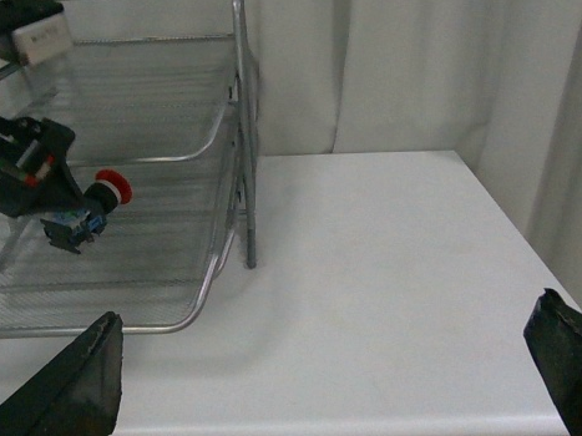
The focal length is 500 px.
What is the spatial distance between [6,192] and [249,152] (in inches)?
9.68

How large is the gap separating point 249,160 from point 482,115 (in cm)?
40.9

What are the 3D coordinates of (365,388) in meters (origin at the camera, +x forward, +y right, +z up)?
(0.403, 0.059, -0.136)

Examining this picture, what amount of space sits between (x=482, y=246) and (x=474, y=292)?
0.280 ft

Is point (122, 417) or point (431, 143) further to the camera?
point (431, 143)

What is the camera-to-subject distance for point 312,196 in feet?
2.117

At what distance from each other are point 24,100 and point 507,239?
2.068 ft

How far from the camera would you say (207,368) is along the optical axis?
1.363 ft

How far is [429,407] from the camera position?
0.389m

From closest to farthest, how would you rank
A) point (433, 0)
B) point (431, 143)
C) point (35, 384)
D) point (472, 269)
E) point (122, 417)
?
point (35, 384) → point (122, 417) → point (472, 269) → point (433, 0) → point (431, 143)

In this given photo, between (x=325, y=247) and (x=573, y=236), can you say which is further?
(x=573, y=236)

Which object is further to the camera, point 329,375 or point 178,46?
point 178,46

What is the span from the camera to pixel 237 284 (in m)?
0.504

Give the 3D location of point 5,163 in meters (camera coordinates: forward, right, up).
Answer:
(0.290, -0.173, 0.033)

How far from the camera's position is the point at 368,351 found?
1.430 ft

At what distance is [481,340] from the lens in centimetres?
44.8

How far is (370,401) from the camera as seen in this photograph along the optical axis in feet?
1.288

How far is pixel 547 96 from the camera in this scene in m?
0.672

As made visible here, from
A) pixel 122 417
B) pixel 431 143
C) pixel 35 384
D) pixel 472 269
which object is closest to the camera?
pixel 35 384

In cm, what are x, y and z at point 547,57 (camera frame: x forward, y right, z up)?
(65.0, 33.2, 20.8)

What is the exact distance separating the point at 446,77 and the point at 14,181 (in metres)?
0.581

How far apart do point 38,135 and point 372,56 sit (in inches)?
18.95

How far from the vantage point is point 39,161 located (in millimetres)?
307
